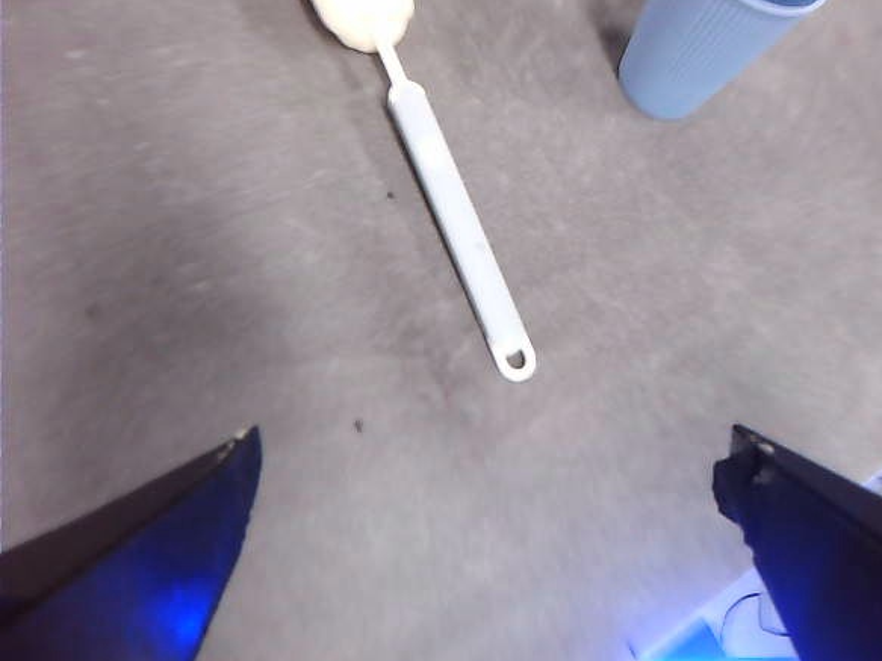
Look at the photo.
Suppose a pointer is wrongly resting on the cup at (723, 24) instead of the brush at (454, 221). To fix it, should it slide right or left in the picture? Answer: left
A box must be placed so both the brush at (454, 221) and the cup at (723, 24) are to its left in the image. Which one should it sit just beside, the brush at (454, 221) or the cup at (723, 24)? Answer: the cup
